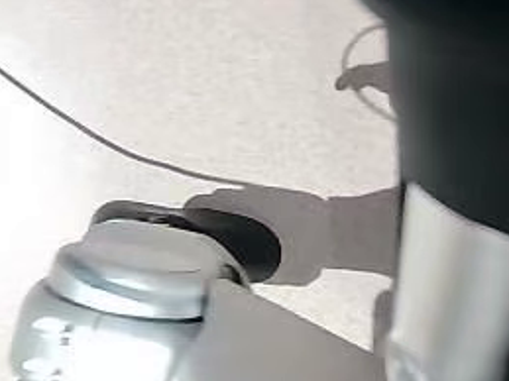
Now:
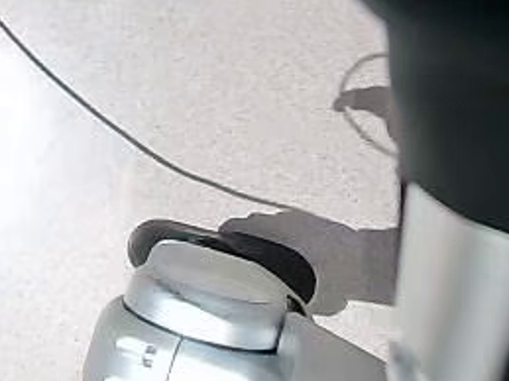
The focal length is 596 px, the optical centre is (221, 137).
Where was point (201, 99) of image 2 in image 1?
[149, 74]
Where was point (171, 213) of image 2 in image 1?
[128, 193]
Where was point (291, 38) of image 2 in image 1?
[235, 5]
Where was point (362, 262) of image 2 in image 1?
[329, 229]
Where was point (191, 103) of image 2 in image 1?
[139, 79]
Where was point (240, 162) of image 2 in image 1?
[194, 134]
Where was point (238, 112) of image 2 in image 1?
[188, 85]
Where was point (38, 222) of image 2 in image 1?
out of view
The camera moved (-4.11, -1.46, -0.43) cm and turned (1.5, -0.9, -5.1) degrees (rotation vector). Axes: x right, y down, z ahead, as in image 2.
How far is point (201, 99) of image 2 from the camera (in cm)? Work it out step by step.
Same point in image 1: (149, 74)
Lens distortion: small
With the camera's turn undone = (149, 74) rotated by (-1.5, 0.9, 5.1) degrees = (164, 84)
Shift in x = 164 - 201 = -37 px
Pixels from centre = 164 - 221 = -57 px
Depth = (focal length × move right - pixels from centre × move ahead) / shift = (596 × (-4.11) - (-57) × (-0.43)) / (-37) = (-2449.56 - 24.51) / (-37) = -2474.07 / (-37) = 66.9 cm
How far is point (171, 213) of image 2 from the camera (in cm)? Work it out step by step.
Same point in image 1: (128, 193)
Lens distortion: small
With the camera's turn undone = (128, 193) rotated by (-1.5, 0.9, 5.1) degrees = (132, 201)
Shift in x = 132 - 171 = -39 px
Pixels from centre = 132 - 221 = -89 px
Depth = (focal length × move right - pixels from centre × move ahead) / shift = (596 × (-4.11) - (-89) × (-0.43)) / (-39) = (-2449.56 - 38.27) / (-39) = -2487.83 / (-39) = 63.8 cm
